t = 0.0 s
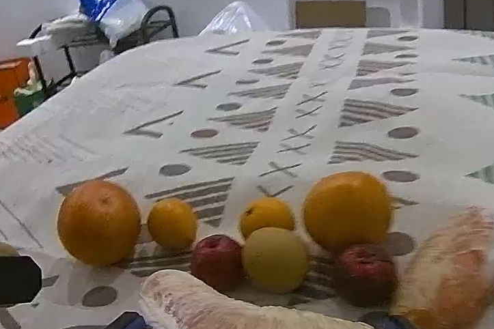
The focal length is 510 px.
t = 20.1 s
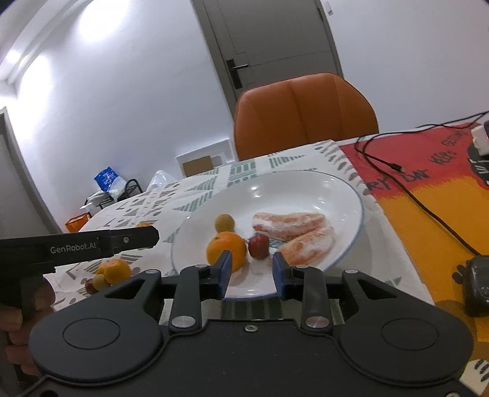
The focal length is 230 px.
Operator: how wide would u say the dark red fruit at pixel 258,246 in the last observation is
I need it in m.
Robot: 0.021
